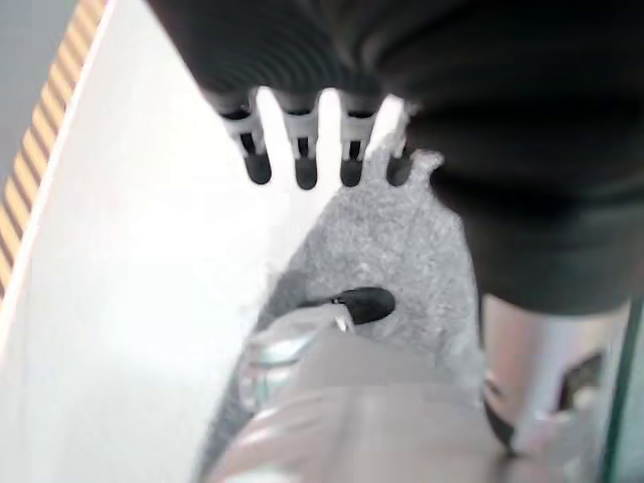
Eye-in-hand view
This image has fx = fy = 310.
Question: dist point (417, 133) to point (436, 414) (centimeters)?
Answer: Roughly 11.6 cm.

Question: farther from camera: point (417, 133) than point (436, 414)? (Y/N)
Answer: N.

Question: Estimate depth: point (350, 441). Measure in centimeters.
Answer: Roughly 12.0 cm.

Question: If you stretched a string from point (454, 312) straight to point (350, 441), how long would it be (centimeters)?
Answer: Roughly 56.9 cm.

